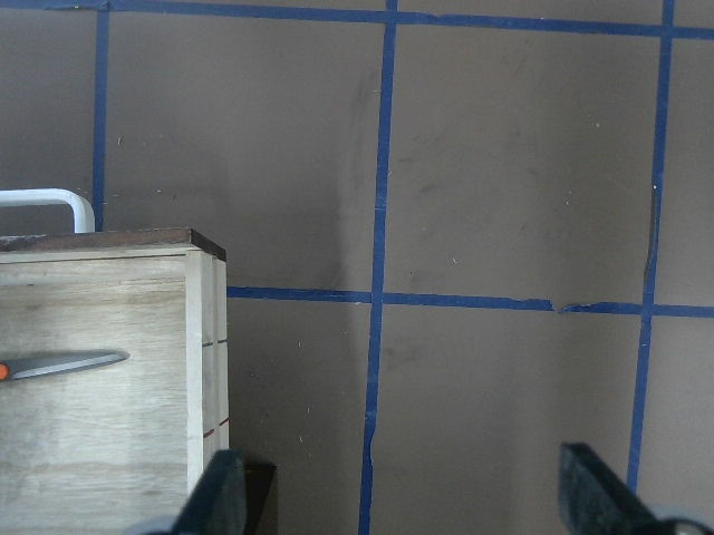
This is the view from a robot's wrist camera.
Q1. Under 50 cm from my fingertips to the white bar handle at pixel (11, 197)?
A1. yes

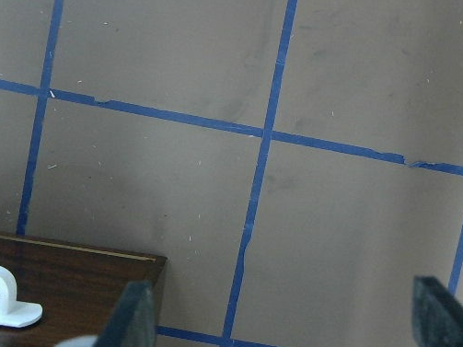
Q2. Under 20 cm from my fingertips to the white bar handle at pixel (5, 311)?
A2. no

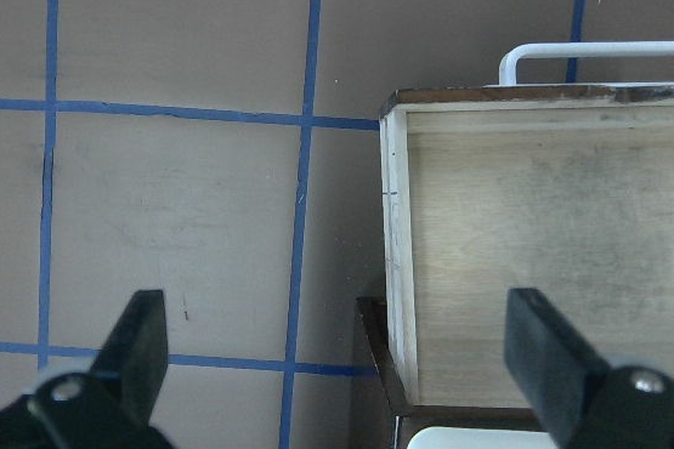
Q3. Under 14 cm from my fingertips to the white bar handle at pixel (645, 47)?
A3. no

